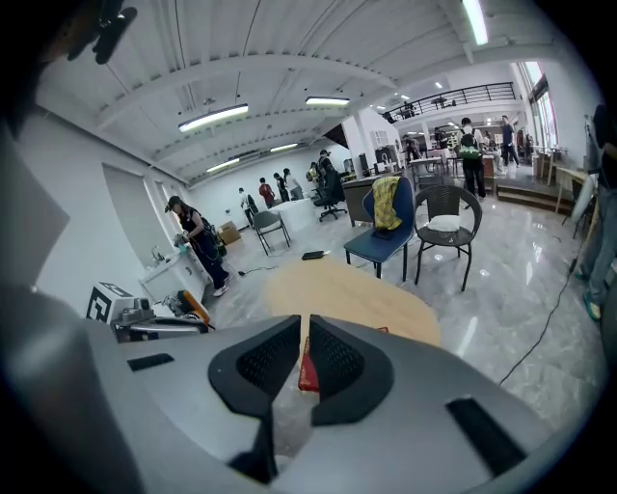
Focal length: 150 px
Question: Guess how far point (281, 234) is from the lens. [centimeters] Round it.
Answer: 326

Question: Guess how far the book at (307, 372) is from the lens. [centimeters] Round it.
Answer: 34

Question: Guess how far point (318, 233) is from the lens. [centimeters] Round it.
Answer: 267

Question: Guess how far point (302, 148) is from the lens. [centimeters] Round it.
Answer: 497

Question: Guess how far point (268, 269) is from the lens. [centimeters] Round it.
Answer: 206

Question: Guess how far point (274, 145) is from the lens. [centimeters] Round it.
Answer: 461

